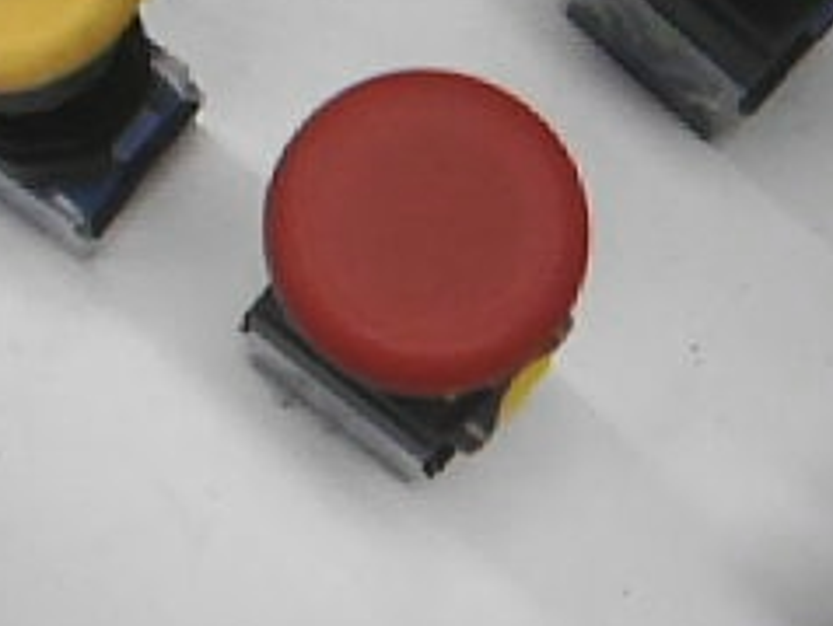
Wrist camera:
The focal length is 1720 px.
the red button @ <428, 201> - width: 3.7 cm
